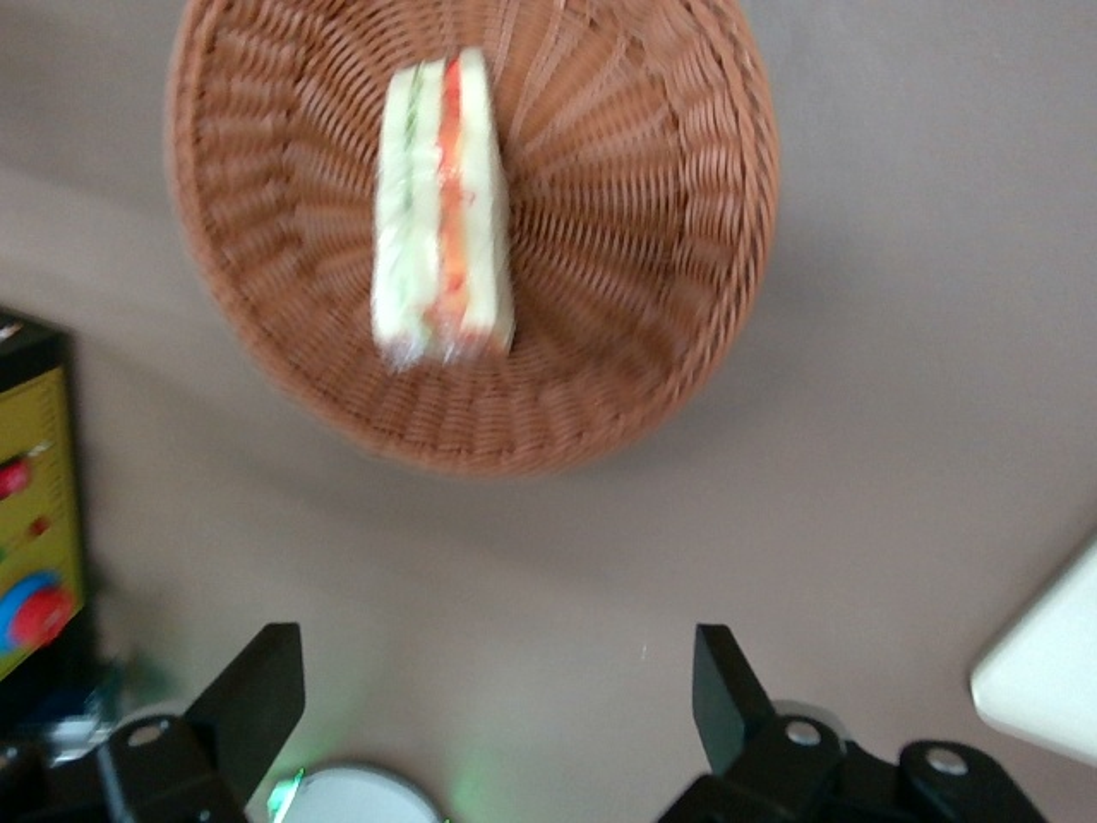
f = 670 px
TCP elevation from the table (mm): 253
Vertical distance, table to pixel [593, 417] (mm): 41
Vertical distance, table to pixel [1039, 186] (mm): 0
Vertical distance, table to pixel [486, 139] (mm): 62
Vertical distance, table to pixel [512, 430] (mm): 37
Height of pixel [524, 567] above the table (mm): 0
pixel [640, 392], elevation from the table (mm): 42
